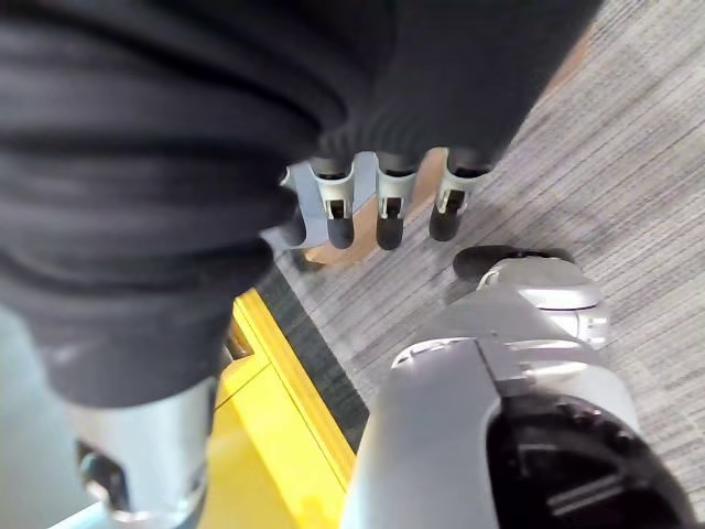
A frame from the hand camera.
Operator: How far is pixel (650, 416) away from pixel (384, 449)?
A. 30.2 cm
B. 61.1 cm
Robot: B
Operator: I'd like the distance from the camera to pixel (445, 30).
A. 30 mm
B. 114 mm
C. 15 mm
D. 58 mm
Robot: D
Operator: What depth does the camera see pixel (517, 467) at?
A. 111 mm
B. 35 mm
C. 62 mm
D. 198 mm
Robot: A
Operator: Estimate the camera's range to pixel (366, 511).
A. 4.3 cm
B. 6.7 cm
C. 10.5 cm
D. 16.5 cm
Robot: C
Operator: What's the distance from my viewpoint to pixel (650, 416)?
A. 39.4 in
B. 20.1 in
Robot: B
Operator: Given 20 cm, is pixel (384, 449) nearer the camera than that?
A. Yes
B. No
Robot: A
